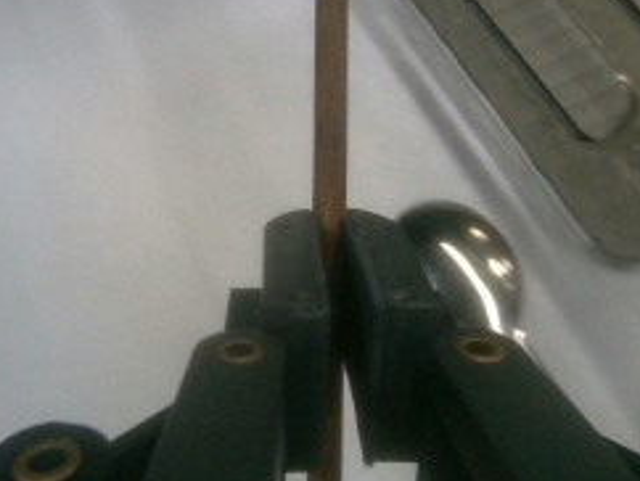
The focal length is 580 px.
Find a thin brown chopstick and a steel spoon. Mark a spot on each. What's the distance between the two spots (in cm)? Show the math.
Thin brown chopstick: pixel (329, 59), depth ≈ 8.9 cm
Steel spoon: pixel (456, 249), depth ≈ 19.7 cm
Offset across the image ≈ 6.4 cm
Depth offset = 19.7 − 8.9 = 10.8 cm
Total distance = √(offset across the image² + depth offset²) = √(6.4² + 10.8²) = 12.6 cm
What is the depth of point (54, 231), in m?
0.208
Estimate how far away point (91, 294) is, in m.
0.198
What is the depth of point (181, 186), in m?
0.213
